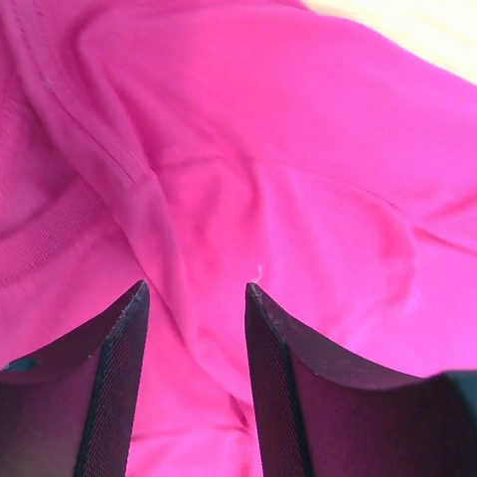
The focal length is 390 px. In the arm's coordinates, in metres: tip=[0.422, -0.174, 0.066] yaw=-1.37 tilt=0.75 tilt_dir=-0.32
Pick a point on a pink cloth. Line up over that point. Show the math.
Pink cloth: pixel (202, 148)
Where the gripper would land: (154, 262)
Error right in the picture: about 0.026 m
Error up in the picture: about 0.055 m
Picture right, in the arm's axes = (cos(yaw), sin(yaw)) = (cos(-1.37), sin(-1.37)) = (0.199, -0.980)
Picture up, in the arm's axes = (-sin(yaw), cos(yaw)) = (0.980, 0.199)
Move = error right * picture right + error up * picture up = 0.026 * (0.199, -0.980) + 0.055 * (0.980, 0.199) = (0.059, -0.015) m
Target = tip + move = (0.422, -0.174) + (0.059, -0.015) = (0.481, -0.189) m
Length of the move = sqrt(0.059^2 + (-0.015)^2) = 0.061 m
Lined up to begin with (within 0.02 m)? 0.061 >= 0.02, so no
